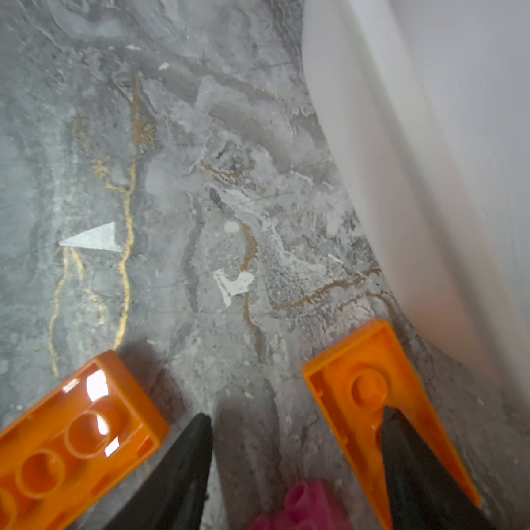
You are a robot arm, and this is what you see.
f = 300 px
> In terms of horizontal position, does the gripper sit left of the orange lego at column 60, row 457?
no
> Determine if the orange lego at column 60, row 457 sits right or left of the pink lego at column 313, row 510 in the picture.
left
